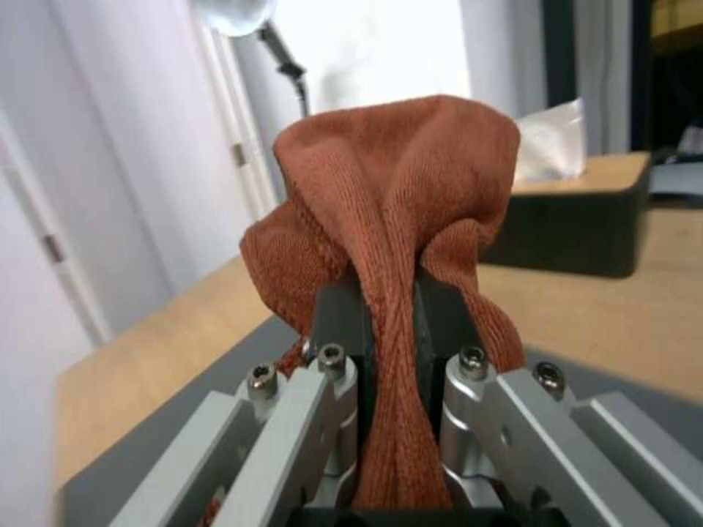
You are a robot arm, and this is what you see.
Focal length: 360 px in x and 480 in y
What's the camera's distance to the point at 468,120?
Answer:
16.3 centimeters
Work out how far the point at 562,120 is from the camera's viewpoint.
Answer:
40.1 centimeters
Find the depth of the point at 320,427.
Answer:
7.5 centimeters
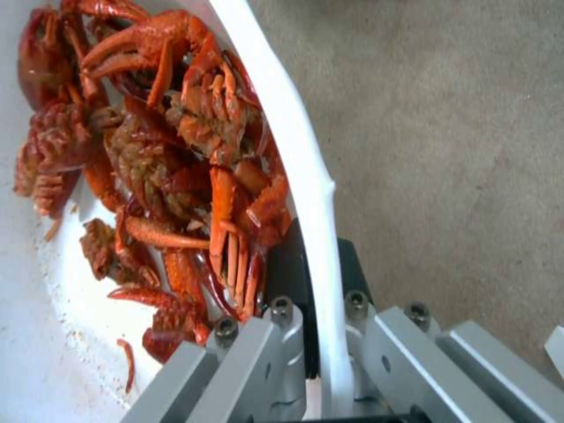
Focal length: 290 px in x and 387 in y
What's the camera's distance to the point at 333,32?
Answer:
71.4 centimeters
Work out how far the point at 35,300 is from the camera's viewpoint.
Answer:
18.9 centimeters
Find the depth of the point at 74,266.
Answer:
19.4 centimeters
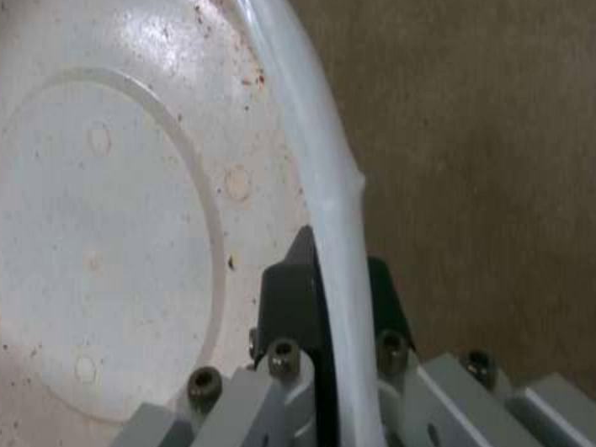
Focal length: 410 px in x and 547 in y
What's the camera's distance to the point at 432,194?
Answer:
72.8 centimeters
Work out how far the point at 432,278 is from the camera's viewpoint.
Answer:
75.2 centimeters
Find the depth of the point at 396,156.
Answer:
73.5 centimeters
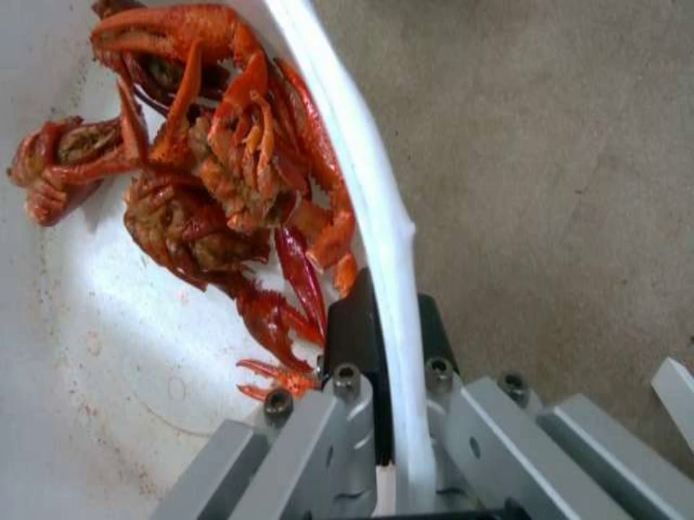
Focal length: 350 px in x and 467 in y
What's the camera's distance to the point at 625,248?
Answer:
64.5 centimeters
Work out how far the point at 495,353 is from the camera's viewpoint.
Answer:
73.4 centimeters
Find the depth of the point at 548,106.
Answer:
65.4 centimeters
